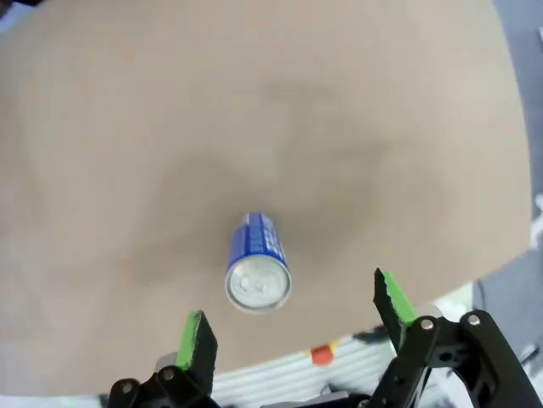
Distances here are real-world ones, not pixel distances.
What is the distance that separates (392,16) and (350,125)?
6.18 inches

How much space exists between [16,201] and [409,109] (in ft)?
1.77

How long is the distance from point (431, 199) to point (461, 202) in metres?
0.06

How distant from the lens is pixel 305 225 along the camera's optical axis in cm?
36.8

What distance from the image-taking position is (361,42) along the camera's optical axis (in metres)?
0.31

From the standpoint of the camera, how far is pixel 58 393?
16.53 inches

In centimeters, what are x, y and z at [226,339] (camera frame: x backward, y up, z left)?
(-40.4, -17.0, 7.2)

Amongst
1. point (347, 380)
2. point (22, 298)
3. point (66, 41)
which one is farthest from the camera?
point (347, 380)

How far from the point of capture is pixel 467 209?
0.39 meters

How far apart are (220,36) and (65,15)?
8.54 inches

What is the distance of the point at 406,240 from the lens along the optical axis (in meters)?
0.39

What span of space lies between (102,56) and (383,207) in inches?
15.47

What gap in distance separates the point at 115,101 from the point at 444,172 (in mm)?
421

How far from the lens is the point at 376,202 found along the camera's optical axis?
369 millimetres

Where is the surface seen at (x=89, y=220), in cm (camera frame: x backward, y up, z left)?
(-33.8, -0.3, 23.7)

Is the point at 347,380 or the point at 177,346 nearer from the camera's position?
the point at 177,346

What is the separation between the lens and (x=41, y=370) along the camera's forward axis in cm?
40.0

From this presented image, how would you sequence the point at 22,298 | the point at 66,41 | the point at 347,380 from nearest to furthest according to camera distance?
1. the point at 66,41
2. the point at 22,298
3. the point at 347,380

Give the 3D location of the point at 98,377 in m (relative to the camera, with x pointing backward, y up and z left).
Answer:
(-0.409, -0.269, 0.302)

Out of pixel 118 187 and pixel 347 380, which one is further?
pixel 347 380

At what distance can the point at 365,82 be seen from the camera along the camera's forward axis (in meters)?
0.33

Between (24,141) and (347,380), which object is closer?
(24,141)

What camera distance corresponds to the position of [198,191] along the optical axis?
34.4 centimetres
